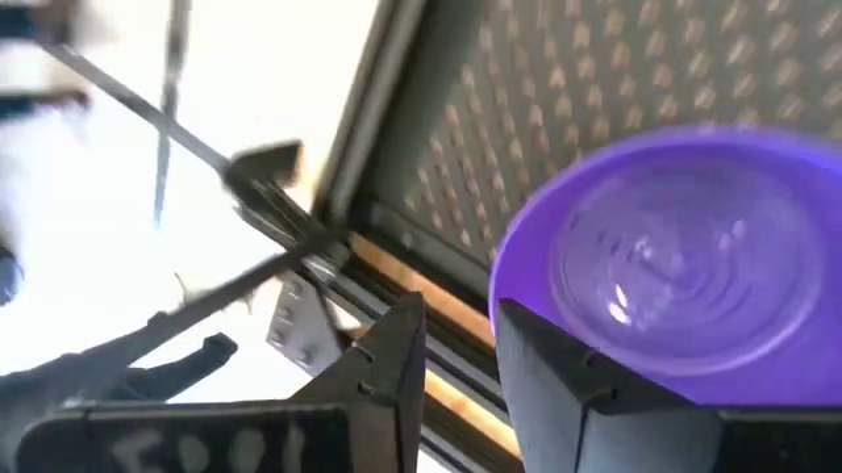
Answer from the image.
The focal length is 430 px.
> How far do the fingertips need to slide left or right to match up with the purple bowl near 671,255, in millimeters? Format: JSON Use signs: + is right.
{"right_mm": 79}
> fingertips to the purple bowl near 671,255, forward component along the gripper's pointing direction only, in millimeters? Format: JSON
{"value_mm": 46}
